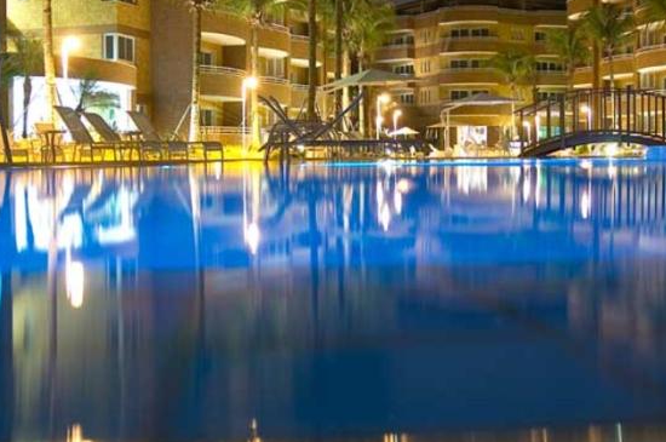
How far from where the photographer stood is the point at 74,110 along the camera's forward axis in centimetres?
1621

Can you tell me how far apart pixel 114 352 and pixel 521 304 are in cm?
94

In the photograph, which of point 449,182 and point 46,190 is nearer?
point 46,190

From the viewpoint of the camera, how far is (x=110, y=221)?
4.73 meters

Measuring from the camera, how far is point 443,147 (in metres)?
48.7

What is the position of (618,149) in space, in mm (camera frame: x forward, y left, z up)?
(32542, -9660, 2417)

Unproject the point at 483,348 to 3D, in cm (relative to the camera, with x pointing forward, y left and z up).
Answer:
(171, -27, -22)

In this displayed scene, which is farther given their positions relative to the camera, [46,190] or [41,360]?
[46,190]

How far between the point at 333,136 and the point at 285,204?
1674 centimetres

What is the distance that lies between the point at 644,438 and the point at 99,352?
0.94 meters

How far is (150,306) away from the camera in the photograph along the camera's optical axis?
7.17ft

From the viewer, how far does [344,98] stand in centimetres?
3596

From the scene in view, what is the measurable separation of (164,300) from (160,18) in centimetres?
3848

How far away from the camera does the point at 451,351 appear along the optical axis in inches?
65.8

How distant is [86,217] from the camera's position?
4.94 metres

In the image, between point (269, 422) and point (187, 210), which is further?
point (187, 210)

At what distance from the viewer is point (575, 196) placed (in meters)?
6.83

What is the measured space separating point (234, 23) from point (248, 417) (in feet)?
137

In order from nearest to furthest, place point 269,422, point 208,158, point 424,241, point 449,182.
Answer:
point 269,422, point 424,241, point 449,182, point 208,158

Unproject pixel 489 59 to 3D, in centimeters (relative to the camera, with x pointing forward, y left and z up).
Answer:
(7818, -1271, 1305)

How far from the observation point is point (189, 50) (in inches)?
1545

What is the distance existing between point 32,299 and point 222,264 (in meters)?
0.79

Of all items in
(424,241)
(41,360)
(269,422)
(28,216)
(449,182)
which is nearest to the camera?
(269,422)
